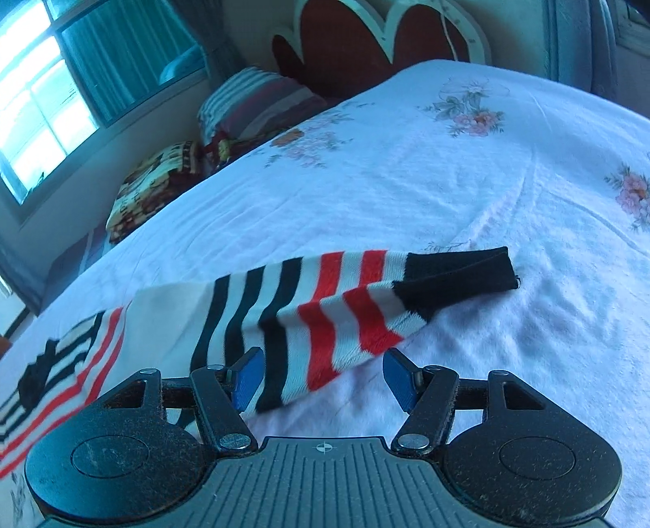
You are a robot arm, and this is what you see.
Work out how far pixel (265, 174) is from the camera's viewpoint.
Roughly 16.9 inches.
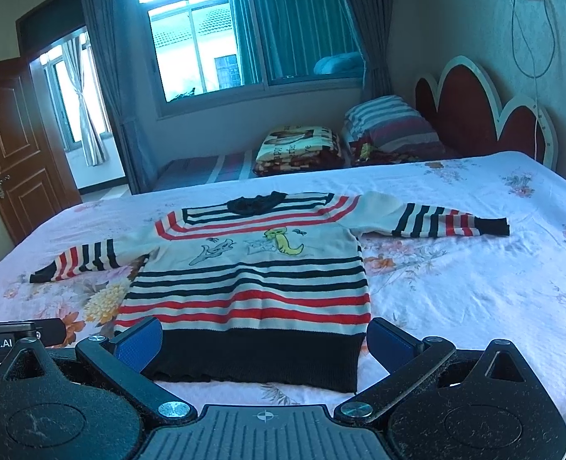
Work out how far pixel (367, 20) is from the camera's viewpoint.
Roughly 72.3 inches.
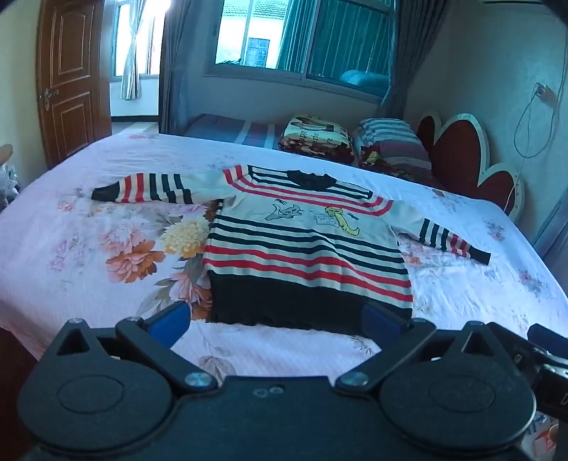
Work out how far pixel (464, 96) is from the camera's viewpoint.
Roughly 58.1 inches.
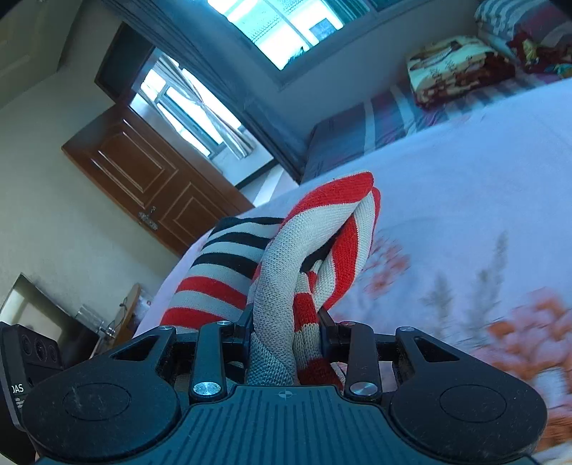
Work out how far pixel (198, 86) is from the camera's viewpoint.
Roughly 129.0 inches.
